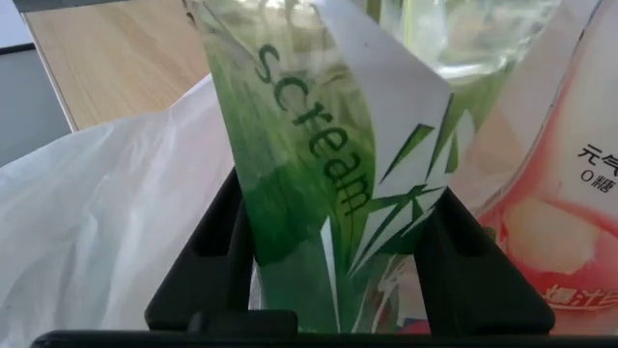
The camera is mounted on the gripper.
[request] What is the depth value of pixel (189, 33) in cm?
[reply] around 44.5 cm
[request] quick q: pixel (43, 319) farther from cam than pixel (71, 54)?
[reply] no
[request] What is the distance between the camera and pixel (234, 281) in cm?
[reply] around 7.5 cm
[request] Using depth, how far is pixel (132, 225) from pixel (43, 319) in cm?
[reply] around 4.5 cm
